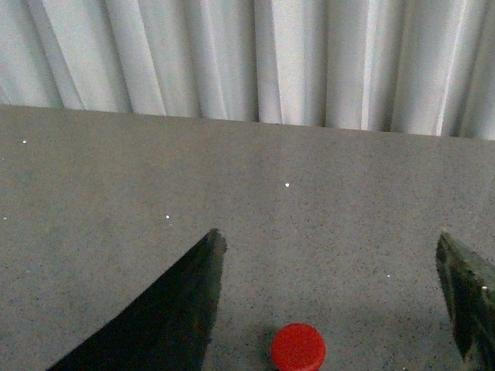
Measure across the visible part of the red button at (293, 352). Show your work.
Real span ~ 3.8 cm
Endpoints: (270, 352), (326, 352)
Span in the image = 326 - 270 = 56 px
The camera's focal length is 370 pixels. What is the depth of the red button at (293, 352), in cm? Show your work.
Distance from the camera = focal length * real span / span in the image = 370 * 3.8 / 56 = 25.1 cm
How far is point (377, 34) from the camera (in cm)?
61.7
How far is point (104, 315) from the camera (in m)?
0.360
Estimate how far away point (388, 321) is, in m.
0.352
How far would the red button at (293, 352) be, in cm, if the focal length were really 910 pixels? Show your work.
Distance from the camera = focal length * real span / span in the image = 910 * 3.8 / 56 = 61.8 cm
